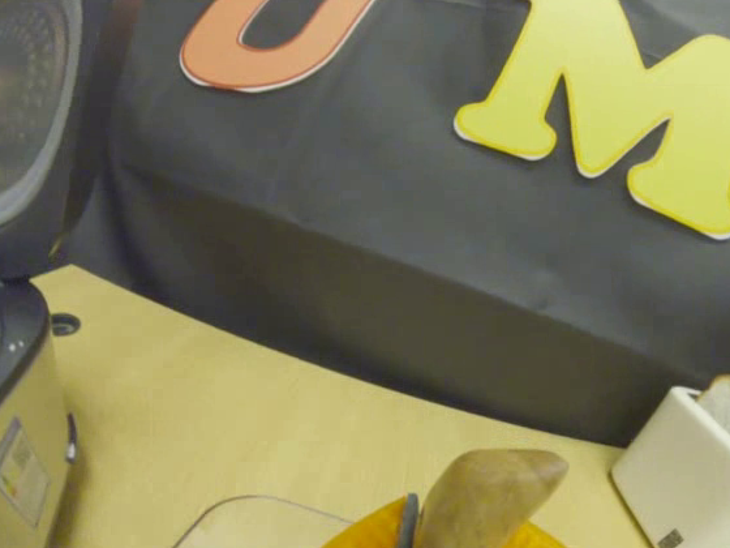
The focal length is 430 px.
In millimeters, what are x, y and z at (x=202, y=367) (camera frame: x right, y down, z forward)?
(-195, 115, 472)

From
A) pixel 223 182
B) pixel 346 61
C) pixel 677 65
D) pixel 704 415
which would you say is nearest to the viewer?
pixel 704 415

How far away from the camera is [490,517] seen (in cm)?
7.9

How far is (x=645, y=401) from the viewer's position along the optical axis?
439 mm

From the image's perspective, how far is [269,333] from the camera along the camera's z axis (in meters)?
0.599

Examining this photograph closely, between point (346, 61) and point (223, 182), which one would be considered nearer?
point (346, 61)

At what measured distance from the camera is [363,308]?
0.543 m

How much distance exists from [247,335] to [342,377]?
7.01 inches

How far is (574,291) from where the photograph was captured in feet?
1.481

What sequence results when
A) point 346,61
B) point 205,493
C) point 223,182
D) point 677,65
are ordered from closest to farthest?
point 205,493, point 677,65, point 346,61, point 223,182

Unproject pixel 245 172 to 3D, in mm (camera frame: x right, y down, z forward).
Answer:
(-166, -162, 566)

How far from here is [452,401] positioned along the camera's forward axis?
53.3 centimetres

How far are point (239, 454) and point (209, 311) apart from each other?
1.105ft

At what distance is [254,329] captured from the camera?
60.7cm

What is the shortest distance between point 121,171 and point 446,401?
0.681m

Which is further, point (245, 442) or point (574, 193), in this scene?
point (574, 193)

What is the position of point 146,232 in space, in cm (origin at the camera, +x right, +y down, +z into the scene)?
(-36.4, -9.1, 64.7)

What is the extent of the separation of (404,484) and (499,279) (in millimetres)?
278

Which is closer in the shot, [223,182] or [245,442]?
[245,442]

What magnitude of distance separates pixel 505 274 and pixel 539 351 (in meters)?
0.115

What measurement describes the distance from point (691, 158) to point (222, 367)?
2.037ft

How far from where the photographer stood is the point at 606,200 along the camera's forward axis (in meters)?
0.427

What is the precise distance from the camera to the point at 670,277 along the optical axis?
1.331 ft
